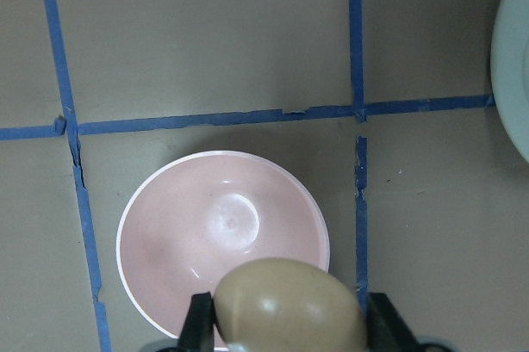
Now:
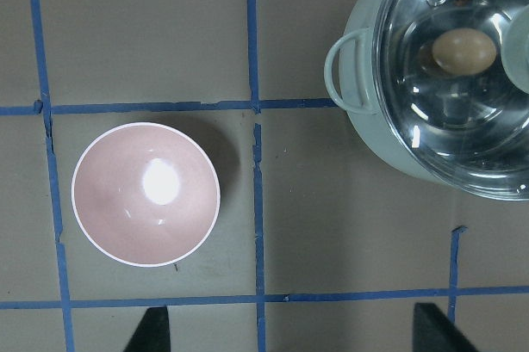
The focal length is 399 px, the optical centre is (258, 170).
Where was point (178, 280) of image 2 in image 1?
out of view
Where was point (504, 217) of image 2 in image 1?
out of view
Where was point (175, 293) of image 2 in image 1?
out of view
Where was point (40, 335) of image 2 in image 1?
out of view
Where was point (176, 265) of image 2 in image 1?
out of view
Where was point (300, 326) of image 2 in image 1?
out of view
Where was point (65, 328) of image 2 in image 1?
out of view
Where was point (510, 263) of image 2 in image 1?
out of view
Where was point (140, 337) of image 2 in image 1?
on the gripper
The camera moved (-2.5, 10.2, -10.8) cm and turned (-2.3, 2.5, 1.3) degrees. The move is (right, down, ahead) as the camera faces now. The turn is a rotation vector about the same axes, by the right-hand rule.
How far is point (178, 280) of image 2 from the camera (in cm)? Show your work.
Match in image 1: out of view, so can't triangulate
Depth by eye ≈ 49.0 cm
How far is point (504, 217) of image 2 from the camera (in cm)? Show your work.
Match in image 1: out of view, so can't triangulate
Depth by eye ≈ 48.2 cm
